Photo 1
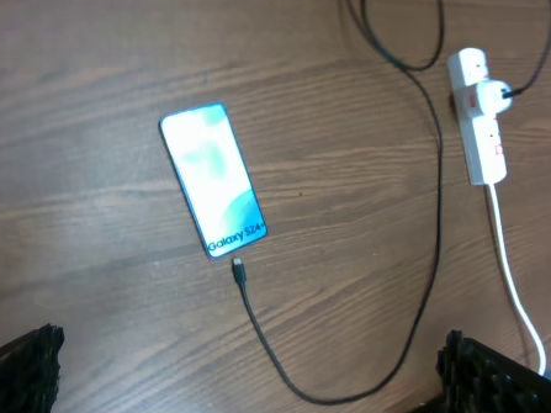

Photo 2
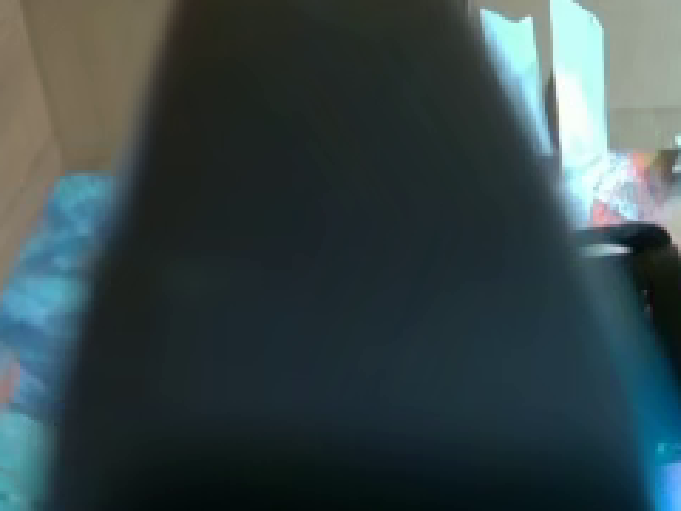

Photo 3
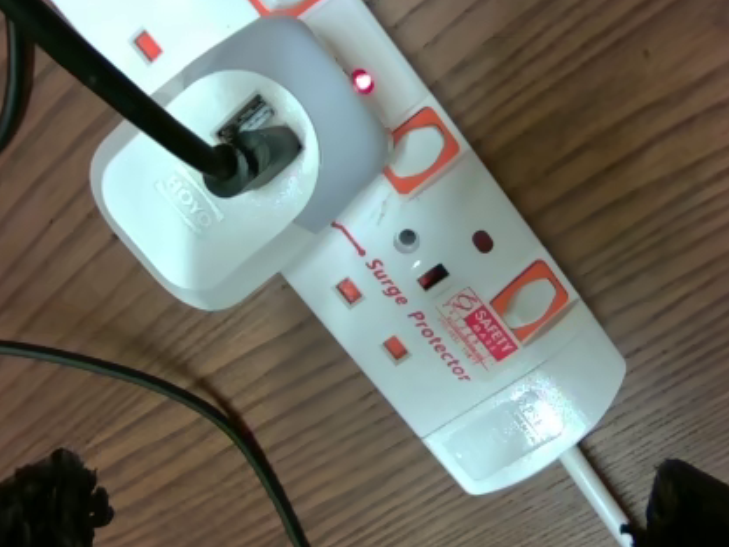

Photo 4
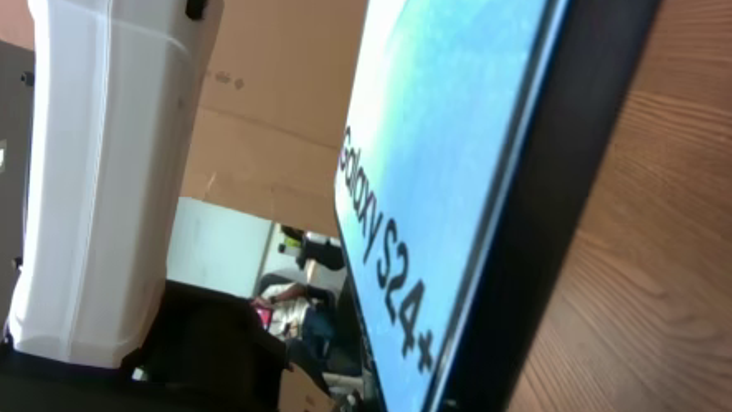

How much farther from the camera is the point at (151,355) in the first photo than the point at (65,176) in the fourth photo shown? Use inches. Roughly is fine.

7

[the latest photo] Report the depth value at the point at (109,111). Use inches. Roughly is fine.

8

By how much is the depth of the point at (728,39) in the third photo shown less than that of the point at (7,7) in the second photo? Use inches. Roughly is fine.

28

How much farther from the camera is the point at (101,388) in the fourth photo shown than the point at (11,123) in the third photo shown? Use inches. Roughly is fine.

3

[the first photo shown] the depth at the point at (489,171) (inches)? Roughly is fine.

25

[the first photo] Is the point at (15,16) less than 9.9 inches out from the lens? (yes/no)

no

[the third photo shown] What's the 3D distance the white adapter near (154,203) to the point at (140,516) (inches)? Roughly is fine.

6

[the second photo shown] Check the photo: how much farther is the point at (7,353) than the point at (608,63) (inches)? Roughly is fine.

9

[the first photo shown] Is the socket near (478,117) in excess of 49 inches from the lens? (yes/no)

no

